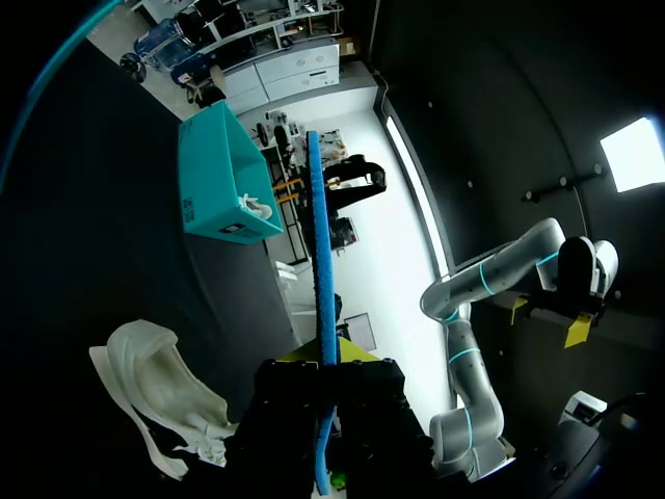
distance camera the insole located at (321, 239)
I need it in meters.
0.08 m
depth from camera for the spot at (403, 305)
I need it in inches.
127 in
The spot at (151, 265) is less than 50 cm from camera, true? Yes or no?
yes
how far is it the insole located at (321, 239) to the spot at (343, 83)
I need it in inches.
151 in
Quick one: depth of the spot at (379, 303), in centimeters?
321 cm
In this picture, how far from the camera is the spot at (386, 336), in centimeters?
319 cm
